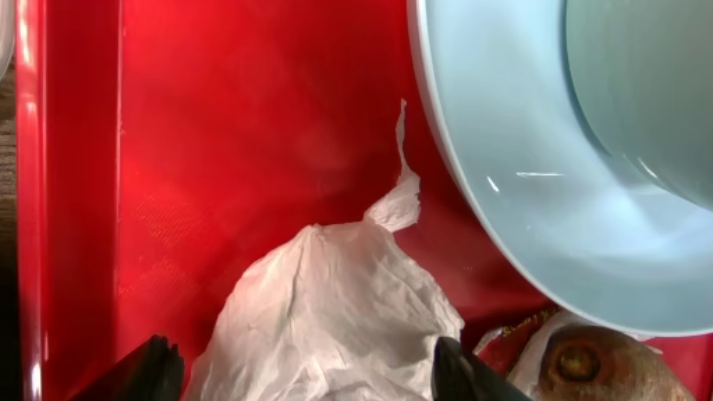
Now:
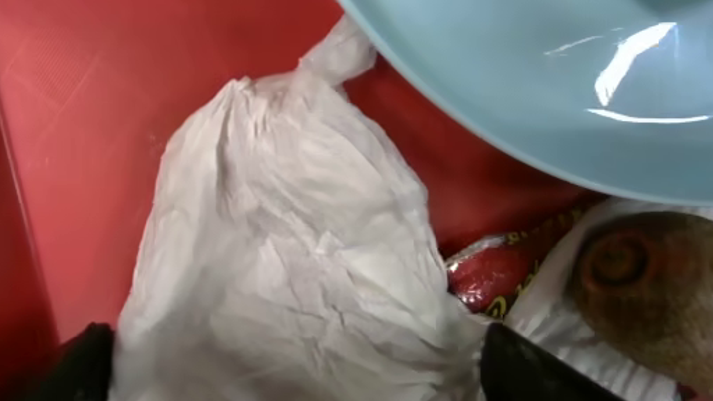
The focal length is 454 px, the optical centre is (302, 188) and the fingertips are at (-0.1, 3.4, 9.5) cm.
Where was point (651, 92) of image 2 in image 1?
[605, 236]
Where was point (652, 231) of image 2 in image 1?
[604, 345]
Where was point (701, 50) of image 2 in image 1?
[640, 215]
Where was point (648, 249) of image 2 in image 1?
[601, 359]
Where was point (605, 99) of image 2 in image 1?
[580, 236]
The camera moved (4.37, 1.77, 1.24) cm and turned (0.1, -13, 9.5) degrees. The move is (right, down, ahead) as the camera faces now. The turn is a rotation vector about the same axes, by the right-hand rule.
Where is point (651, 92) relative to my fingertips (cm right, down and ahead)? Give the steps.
In image 1: (605, 236)
Lens distortion: small
Corrected for the turn = (605, 236) rotated by (-0.1, 13, -9.5) degrees = (789, 176)
Parallax in x = 789 - 651 = 138 px
Pixels from centre = 789 - 302 = 487 px
Depth = (focal length · move right - pixels from centre · move ahead) / parallax = (454 · 4.37 - 487 · 1.24) / 138 = (1983.98 - 603.88) / 138 = 1380.1 / 138 = 10.0 cm
Right of the camera = (x - centre x) · depth / focal length = (651 - 302) · 10.0 / 454 = 7.7 cm
Down from the camera = (y - centre y) · depth / focal length = (92 - 188) · 10.0 / 454 = -2.1 cm
From the fingertips = (right, down, depth) - fingertips = (7.7, -2.1, 10.0) - (-0.1, 3.4, 9.5) = (7.8, -5.5, 0.5) cm
Between the fingers? no
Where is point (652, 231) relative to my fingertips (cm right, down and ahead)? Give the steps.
In image 1: (604, 345)
Lens distortion: small
Corrected for the turn = (604, 345) rotated by (-0.1, 13, -9.5) degrees = (812, 307)
Parallax in x = 812 - 652 = 160 px
Pixels from centre = 812 - 302 = 510 px
Depth = (focal length · move right - pixels from centre · move ahead) / parallax = (454 · 4.37 - 510 · 1.24) / 160 = (1983.98 - 632.4) / 160 = 1351.58 / 160 = 8.4 cm
Right of the camera = (x - centre x) · depth / focal length = (652 - 302) · 8.4 / 454 = 6.5 cm
Down from the camera = (y - centre y) · depth / focal length = (231 - 188) · 8.4 / 454 = 0.8 cm
From the fingertips = (right, down, depth) - fingertips = (6.5, 0.8, 8.4) - (-0.1, 3.4, 9.5) = (6.6, -2.6, -1.1) cm
Between the fingers? no
